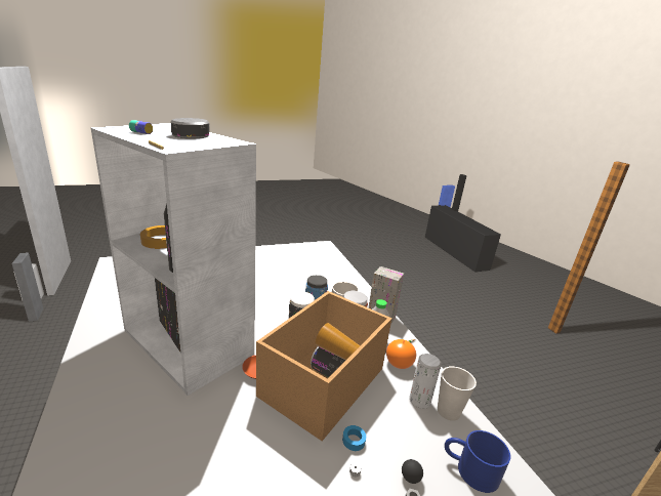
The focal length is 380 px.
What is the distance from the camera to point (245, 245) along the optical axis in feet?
2.984

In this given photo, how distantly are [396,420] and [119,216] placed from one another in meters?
0.869

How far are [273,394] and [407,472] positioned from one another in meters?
0.329

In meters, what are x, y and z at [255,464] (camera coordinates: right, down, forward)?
(-0.155, 0.448, 0.785)

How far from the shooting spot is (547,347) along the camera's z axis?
2447 millimetres

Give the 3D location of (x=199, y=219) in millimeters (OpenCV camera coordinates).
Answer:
(-274, -58, 782)

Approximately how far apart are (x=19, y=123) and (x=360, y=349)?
7.823 feet

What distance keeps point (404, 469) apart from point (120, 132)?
94.4 centimetres

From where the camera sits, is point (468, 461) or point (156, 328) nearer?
point (468, 461)

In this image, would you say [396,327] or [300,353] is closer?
[300,353]

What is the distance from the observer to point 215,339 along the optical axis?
3.071 feet

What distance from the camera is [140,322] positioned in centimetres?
113.6

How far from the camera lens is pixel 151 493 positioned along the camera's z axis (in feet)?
2.317

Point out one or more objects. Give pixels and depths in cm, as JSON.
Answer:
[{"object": "ball", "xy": [412, 470], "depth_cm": 77.5}, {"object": "can", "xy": [190, 128], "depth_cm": 82.1}, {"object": "cup", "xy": [453, 396], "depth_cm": 91.0}]

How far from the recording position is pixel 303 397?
842 mm

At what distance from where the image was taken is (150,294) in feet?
3.706

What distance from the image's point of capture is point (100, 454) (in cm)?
76.1
